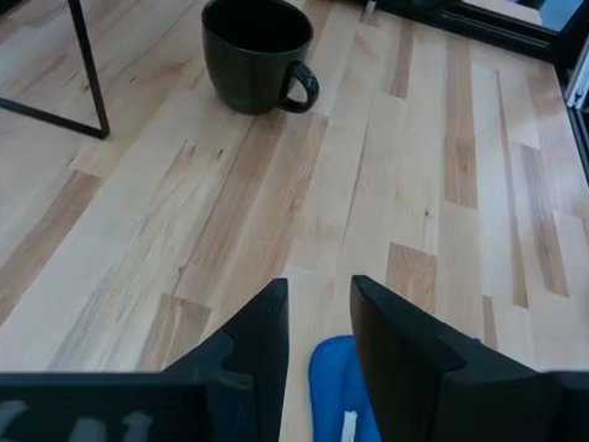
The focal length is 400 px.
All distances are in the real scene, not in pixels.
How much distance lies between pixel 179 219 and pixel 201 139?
102 millimetres

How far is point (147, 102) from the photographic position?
42.0 centimetres

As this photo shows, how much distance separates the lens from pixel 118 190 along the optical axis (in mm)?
348

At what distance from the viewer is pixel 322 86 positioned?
0.496 meters

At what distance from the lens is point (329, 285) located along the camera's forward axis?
0.336 metres

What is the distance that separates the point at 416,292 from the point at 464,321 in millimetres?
46

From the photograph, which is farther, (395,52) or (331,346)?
(395,52)

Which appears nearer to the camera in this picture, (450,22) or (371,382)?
(371,382)

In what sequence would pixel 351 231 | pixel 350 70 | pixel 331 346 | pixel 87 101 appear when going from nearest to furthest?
pixel 331 346 → pixel 351 231 → pixel 87 101 → pixel 350 70

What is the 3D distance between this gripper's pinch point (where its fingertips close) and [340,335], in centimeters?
21.5

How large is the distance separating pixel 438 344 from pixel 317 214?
1.020 feet

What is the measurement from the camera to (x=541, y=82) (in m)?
0.611

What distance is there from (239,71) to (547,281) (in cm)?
35.8

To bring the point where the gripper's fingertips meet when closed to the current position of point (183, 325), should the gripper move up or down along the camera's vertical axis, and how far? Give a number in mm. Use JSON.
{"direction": "down", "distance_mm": 58}

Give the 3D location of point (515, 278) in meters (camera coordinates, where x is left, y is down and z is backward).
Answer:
(-0.209, 0.054, -0.381)

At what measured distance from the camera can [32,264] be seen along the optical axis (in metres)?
0.294

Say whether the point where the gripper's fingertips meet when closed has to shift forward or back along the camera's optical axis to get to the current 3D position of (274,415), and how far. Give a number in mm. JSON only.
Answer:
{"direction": "back", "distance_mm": 34}

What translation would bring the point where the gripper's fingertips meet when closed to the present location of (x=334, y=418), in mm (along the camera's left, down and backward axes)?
(-21, 114, -160)

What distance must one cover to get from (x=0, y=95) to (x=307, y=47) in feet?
1.012

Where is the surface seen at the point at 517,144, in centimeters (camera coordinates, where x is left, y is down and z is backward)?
(-28.0, -9.6, -50.7)

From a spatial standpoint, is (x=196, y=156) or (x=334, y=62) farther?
(x=334, y=62)

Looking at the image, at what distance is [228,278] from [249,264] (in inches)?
0.85

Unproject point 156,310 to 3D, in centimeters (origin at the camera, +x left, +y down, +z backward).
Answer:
(10.4, 6.7, -29.4)

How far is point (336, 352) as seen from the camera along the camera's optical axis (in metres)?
0.298

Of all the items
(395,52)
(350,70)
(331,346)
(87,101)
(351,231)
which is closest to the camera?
(331,346)

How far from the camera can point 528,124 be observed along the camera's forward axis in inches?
21.19

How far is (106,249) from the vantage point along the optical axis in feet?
1.026
